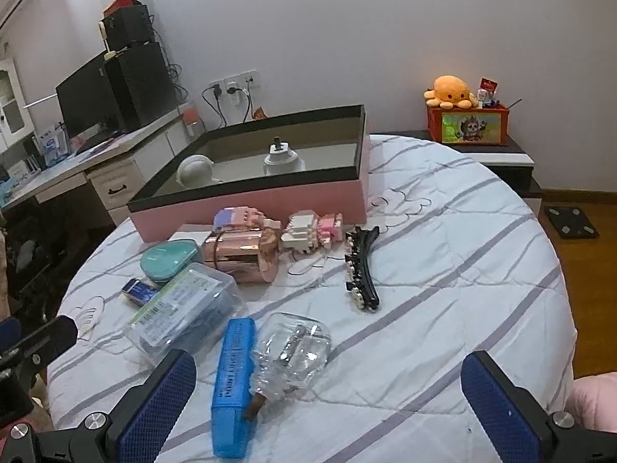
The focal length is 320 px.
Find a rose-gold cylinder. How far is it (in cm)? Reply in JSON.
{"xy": [247, 255], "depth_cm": 24.4}
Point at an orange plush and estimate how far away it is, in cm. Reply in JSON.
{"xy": [451, 92], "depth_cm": 101.4}
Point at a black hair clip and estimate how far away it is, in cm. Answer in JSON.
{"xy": [359, 241], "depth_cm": 26.4}
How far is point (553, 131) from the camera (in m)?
1.178
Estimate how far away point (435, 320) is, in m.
0.202
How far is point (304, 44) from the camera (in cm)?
113.0
